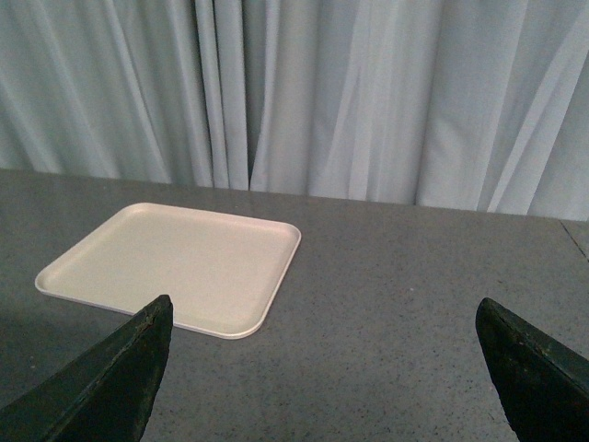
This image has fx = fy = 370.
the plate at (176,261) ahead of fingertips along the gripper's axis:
0.34 m.
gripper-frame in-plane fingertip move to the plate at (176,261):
Left: 0.17 m and down: 0.23 m.
